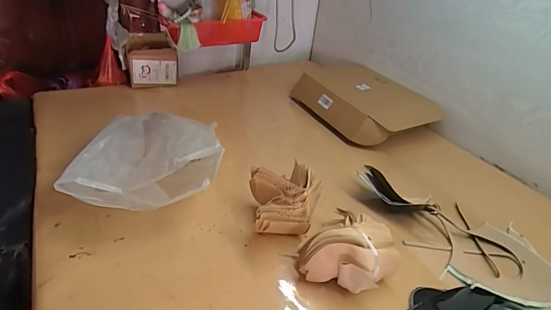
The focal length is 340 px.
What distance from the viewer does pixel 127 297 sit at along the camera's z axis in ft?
1.65

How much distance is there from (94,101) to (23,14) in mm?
402

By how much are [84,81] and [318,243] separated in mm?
995

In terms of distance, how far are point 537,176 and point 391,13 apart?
2.161 feet

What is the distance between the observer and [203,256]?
59.1cm

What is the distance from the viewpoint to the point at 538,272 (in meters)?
0.62

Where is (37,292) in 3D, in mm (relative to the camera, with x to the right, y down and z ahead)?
(-340, 197, 493)

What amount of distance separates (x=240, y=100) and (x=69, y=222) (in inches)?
27.30

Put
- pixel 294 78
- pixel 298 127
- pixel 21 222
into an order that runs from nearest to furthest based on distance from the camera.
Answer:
pixel 21 222, pixel 298 127, pixel 294 78

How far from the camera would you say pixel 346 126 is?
98.2 centimetres

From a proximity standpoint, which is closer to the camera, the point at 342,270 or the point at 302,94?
the point at 342,270

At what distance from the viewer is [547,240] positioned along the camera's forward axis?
2.437 feet

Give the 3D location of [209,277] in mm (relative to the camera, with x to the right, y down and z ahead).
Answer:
(-106, 197, 556)

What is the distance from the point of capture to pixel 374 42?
1.23m

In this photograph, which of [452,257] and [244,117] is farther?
[244,117]

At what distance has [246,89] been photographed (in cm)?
123.1

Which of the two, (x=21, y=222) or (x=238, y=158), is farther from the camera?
(x=238, y=158)

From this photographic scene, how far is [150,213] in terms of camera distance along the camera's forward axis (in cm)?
66.0

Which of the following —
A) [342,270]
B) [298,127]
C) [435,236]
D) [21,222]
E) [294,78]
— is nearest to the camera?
[342,270]

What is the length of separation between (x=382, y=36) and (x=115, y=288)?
42.94 inches

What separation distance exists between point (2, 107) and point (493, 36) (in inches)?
53.00

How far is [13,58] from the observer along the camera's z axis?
1206 millimetres

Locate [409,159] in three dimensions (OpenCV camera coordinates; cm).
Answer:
(38.0, 1.2, 97.9)
